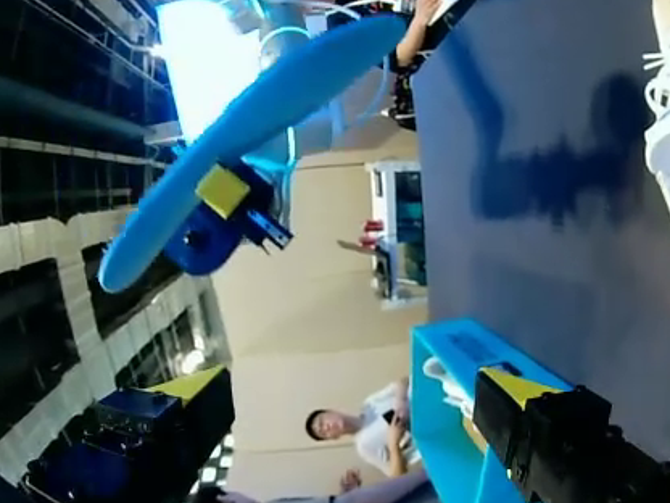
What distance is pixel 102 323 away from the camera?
14.114 ft

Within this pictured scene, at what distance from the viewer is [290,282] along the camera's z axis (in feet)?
8.21

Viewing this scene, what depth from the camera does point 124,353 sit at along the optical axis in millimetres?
4500

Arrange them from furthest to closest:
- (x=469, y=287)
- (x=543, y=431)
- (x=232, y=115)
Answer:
(x=469, y=287), (x=232, y=115), (x=543, y=431)

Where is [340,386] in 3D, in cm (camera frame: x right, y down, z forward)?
(3.5, 106.1, 254.4)

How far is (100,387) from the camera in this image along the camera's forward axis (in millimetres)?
3866

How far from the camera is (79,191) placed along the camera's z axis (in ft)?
12.60

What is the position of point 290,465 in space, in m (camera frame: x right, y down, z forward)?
(-0.340, 1.542, 2.107)

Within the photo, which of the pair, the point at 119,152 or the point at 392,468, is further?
the point at 119,152

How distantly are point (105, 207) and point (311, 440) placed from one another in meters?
4.53

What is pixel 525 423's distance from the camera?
68 mm

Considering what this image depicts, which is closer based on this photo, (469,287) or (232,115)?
(232,115)

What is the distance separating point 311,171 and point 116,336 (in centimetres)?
425.9

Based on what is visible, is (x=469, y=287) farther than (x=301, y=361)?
No

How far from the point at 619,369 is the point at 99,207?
5.68 meters

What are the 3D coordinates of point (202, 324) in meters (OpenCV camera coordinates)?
(-2.686, 1.477, 6.404)

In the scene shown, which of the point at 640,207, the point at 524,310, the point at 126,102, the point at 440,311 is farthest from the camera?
the point at 126,102

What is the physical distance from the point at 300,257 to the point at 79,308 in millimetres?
3667

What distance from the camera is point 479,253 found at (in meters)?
0.65

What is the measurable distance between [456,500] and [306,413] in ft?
6.90

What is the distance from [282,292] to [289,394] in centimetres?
80.8

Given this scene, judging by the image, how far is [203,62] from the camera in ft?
4.71

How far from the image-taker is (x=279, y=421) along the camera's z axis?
2.35m
